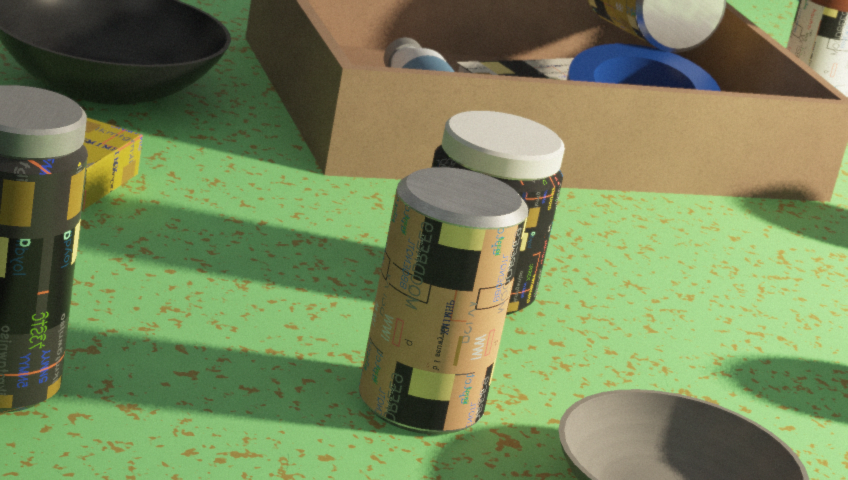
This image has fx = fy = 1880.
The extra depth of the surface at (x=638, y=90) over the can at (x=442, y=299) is 1 ft.
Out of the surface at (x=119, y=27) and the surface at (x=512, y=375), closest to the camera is the surface at (x=512, y=375).
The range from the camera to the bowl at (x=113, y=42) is 4 ft.
